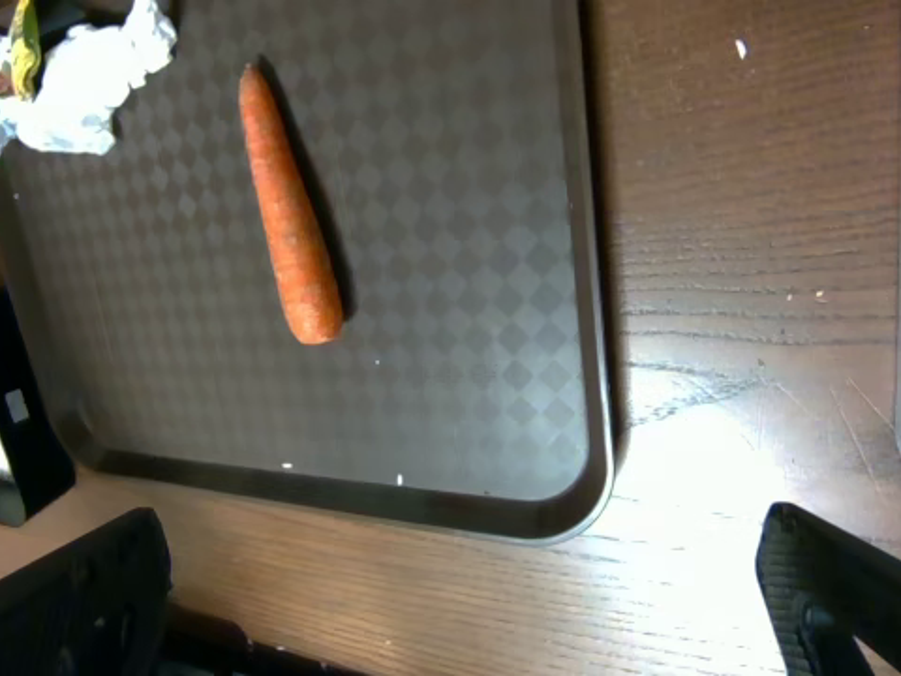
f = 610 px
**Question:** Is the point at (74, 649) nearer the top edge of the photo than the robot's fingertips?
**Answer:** no

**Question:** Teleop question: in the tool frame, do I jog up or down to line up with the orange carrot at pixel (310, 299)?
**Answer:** down

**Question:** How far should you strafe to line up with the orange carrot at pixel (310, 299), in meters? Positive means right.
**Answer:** -0.069

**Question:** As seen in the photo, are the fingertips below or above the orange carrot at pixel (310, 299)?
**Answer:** below

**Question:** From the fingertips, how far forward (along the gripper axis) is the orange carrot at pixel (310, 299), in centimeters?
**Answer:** 20.5

